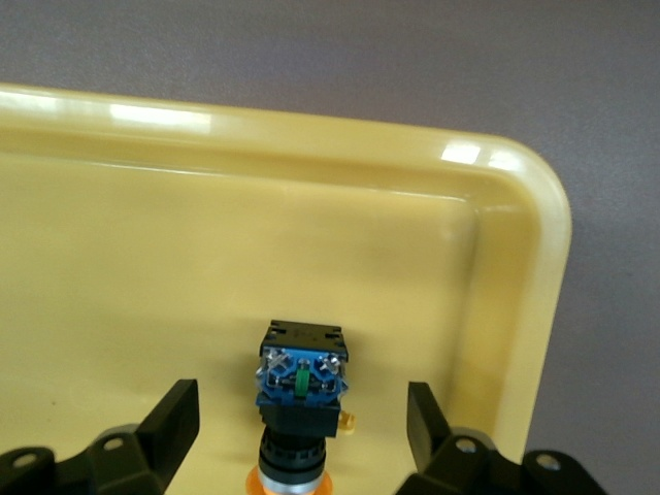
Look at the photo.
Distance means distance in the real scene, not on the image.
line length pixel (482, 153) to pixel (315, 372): 10.3 centimetres
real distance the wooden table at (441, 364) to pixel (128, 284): can't see any wooden table
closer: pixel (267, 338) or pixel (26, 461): pixel (26, 461)
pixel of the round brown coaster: no round brown coaster in view
